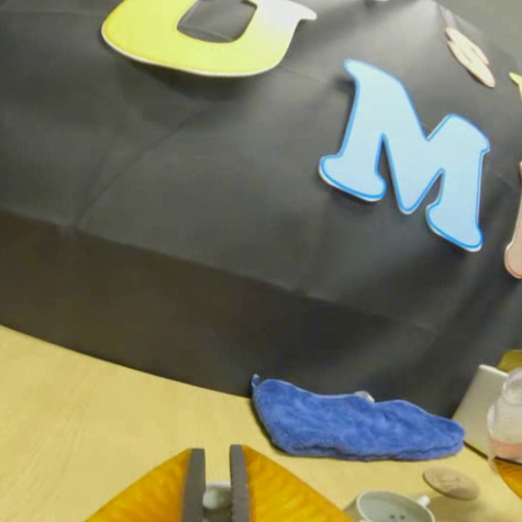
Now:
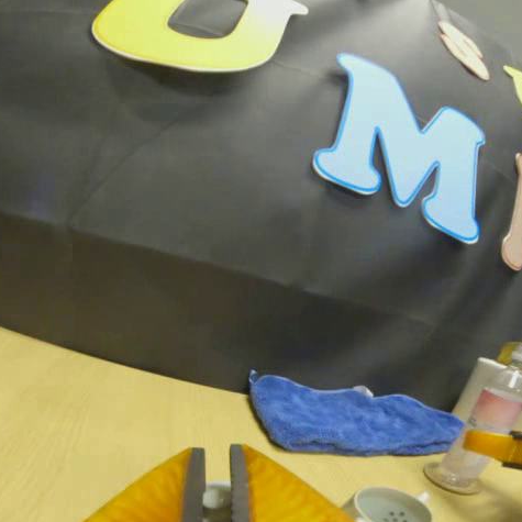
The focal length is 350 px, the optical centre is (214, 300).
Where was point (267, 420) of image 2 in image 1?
[269, 424]
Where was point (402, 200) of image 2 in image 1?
[407, 207]
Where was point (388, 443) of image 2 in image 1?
[389, 448]
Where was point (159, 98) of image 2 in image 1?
[168, 101]
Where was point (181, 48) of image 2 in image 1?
[190, 52]
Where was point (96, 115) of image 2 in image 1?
[104, 118]
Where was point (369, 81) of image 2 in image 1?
[376, 88]
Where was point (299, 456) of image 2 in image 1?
[301, 460]
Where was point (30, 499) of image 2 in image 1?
[34, 500]
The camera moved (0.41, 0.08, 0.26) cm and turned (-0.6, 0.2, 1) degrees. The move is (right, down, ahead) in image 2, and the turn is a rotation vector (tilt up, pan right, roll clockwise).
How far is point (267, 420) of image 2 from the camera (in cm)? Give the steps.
Same point in image 1: (269, 424)
Lens distortion: too large to triangulate
Estimated depth ≈ 39.8 cm
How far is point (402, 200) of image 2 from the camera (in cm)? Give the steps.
Same point in image 1: (407, 207)
Lens distortion: too large to triangulate
Estimated depth ≈ 51.9 cm
